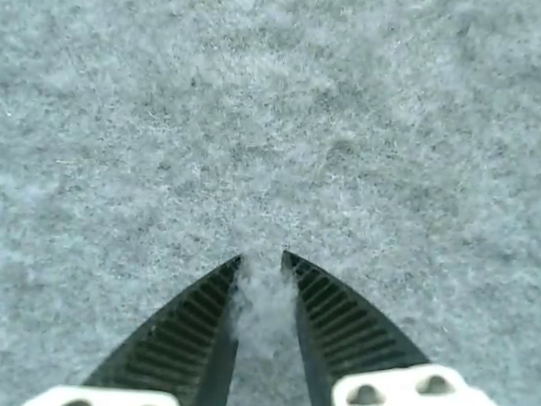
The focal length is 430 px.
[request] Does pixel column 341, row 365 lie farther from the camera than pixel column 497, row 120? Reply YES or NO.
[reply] NO
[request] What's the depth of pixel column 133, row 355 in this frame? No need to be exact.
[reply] 9 centimeters
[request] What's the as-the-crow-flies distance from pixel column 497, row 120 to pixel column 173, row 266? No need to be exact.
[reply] 11 centimeters
